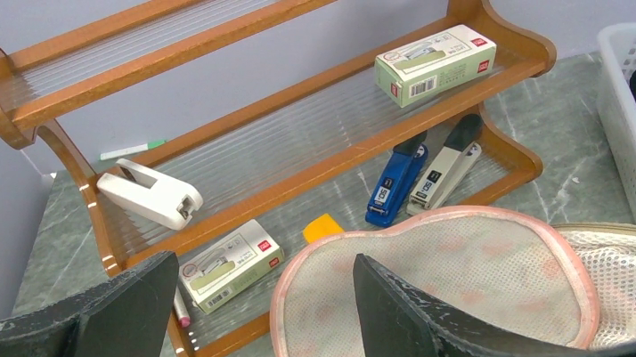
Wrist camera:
TCP lateral offset to the yellow eraser seen at (322, 227):
Right 55 mm
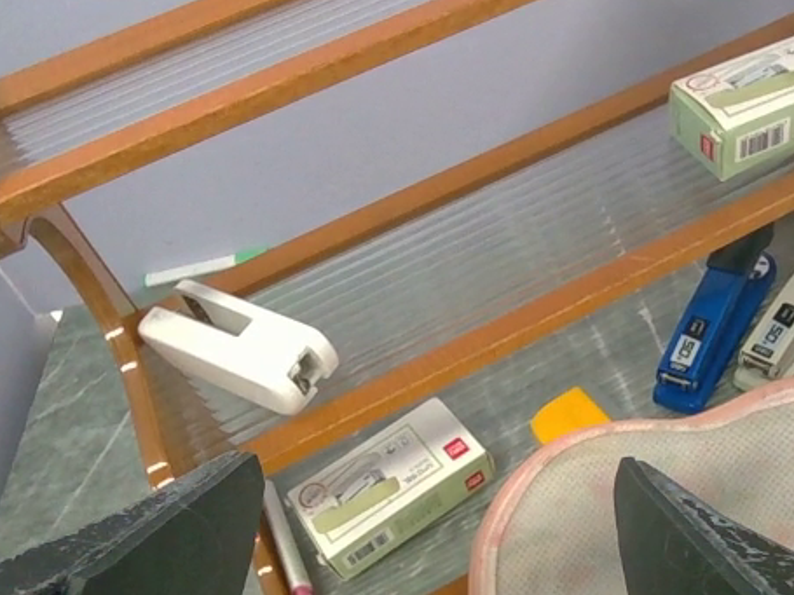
TCP lateral offset to the yellow eraser seen at (569, 414):
Right 68 mm
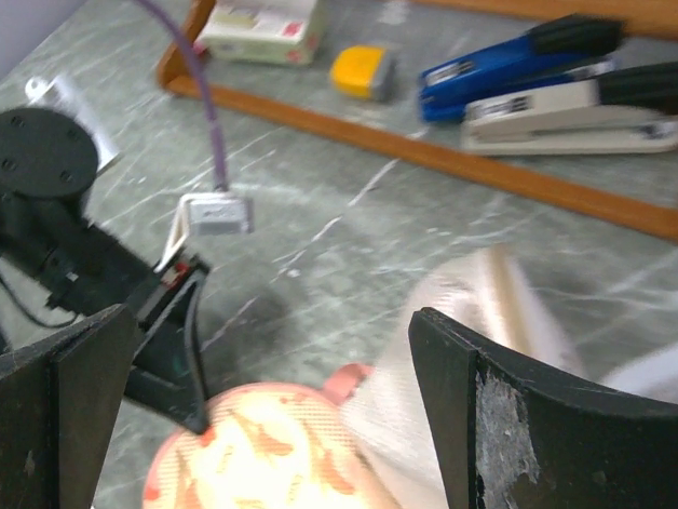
TCP lateral offset to the yellow eraser seen at (363, 70):
Right 70 mm
